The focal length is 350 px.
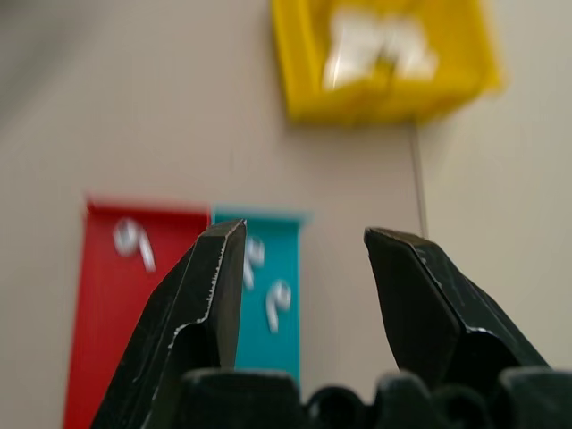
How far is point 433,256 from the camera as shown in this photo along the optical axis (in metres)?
0.073

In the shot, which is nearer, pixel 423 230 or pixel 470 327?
pixel 470 327

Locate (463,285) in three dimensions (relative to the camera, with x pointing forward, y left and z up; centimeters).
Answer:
(6.7, -3.5, -1.4)

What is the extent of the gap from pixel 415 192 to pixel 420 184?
0.47 inches

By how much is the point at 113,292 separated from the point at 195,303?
185mm

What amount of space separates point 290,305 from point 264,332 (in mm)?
27

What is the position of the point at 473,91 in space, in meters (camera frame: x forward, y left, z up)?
(0.290, -0.159, 0.101)

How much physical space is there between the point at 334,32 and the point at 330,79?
4.0cm

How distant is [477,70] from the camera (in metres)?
0.295

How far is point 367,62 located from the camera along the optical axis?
318 millimetres

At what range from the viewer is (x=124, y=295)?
222 millimetres

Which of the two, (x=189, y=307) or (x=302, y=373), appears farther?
(x=302, y=373)

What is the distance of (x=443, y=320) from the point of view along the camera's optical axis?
64 millimetres

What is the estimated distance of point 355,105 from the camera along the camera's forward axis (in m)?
0.281

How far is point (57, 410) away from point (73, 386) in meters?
0.014

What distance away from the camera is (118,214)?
0.764ft

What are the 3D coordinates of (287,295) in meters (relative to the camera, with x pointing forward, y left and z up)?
(0.256, -0.004, -0.059)

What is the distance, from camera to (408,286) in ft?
0.250

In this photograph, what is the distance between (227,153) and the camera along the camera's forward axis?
0.274 meters

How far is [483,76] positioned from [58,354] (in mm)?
368

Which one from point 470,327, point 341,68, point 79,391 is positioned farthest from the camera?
point 341,68

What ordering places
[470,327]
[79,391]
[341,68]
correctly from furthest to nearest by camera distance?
[341,68] → [79,391] → [470,327]
